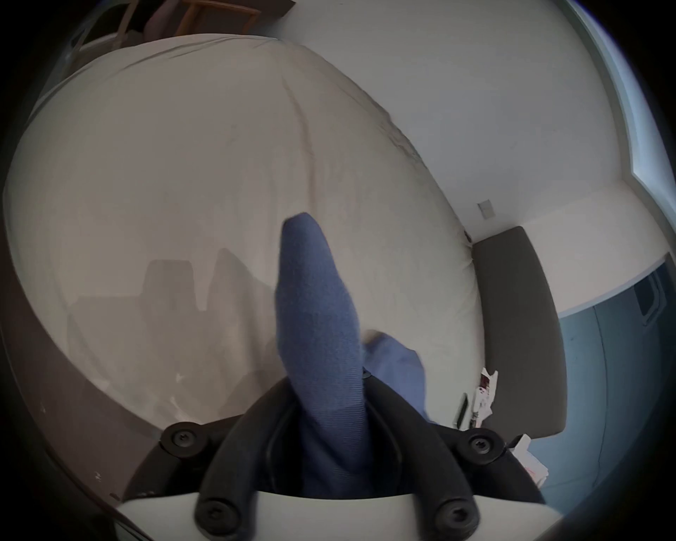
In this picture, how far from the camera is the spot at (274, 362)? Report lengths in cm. Approximately 19.2 centimetres.
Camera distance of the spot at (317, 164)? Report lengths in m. Approximately 0.338 metres.
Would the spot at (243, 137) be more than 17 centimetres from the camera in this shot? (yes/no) Yes.
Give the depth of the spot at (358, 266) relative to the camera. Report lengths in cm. Approximately 32.8 centimetres.
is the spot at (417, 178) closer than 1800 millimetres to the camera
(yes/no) Yes.
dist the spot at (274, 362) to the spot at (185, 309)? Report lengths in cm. Approximately 10.6 centimetres.
